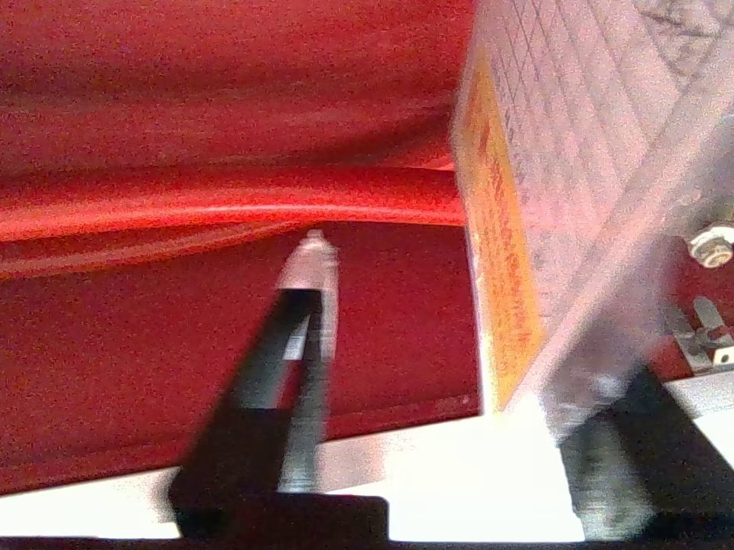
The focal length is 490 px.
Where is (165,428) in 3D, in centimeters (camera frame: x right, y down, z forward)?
(-8.6, 6.6, 21.5)

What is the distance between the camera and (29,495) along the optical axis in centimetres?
19.4

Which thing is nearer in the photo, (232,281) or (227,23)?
(227,23)

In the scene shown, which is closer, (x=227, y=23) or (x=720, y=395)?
(x=227, y=23)

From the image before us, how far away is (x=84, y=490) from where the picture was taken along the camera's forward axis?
194mm

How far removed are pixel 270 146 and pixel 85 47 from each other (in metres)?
0.072

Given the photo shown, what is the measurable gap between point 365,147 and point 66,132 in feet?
0.385

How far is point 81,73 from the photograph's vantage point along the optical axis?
0.586ft

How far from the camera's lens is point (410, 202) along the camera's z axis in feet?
0.652

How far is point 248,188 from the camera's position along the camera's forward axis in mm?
192

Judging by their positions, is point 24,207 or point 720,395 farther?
point 720,395

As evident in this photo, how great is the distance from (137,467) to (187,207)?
4.27 inches

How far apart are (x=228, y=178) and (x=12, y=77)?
0.078 m

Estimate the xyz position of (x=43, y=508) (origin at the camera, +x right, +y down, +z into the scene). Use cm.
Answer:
(-12.2, 8.8, 19.1)

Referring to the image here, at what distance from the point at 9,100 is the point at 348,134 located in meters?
0.124

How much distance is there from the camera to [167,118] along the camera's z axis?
0.196 meters

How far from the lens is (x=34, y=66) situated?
0.174 metres

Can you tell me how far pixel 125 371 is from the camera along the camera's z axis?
8.89 inches

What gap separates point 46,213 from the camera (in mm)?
182

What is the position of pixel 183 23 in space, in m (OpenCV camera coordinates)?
(-0.063, -0.087, 0.172)

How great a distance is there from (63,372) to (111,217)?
8.2 centimetres
